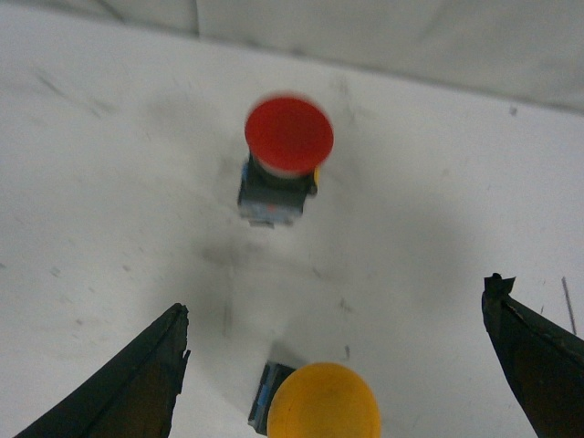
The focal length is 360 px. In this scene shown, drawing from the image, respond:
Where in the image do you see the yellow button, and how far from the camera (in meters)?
(319, 401), 0.117 meters

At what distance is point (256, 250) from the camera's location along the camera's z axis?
0.209 metres

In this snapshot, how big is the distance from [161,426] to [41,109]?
0.212 m

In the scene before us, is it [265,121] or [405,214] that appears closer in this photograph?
[265,121]

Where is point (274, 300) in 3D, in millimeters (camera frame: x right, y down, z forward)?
(-10, 43, 201)

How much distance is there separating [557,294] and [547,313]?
0.054 feet

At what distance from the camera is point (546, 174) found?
271 mm

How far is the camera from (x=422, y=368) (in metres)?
0.203

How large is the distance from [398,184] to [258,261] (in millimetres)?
108

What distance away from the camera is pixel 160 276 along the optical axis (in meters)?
0.194

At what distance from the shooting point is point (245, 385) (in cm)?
18.4

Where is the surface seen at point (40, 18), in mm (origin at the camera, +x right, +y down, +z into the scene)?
(-166, -135, 237)

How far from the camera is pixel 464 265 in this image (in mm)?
231

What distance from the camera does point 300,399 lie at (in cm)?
11.7

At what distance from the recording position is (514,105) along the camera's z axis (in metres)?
0.289

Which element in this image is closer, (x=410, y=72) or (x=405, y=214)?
(x=405, y=214)

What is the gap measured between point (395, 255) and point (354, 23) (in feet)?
0.478
